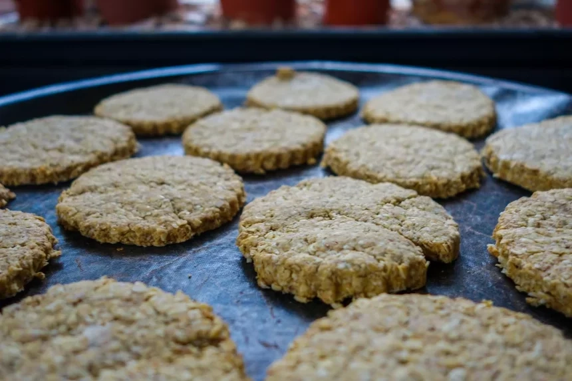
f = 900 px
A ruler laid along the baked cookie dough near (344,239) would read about 70mm.
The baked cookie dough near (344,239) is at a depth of 278mm.
